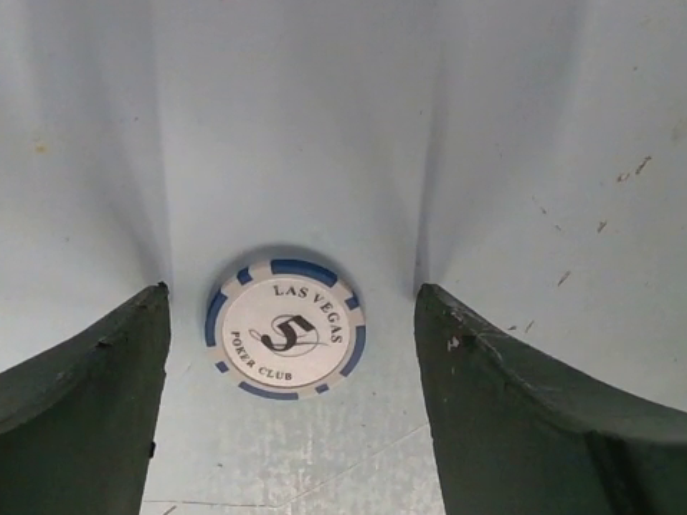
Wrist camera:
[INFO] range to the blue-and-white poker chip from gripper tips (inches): 0.1
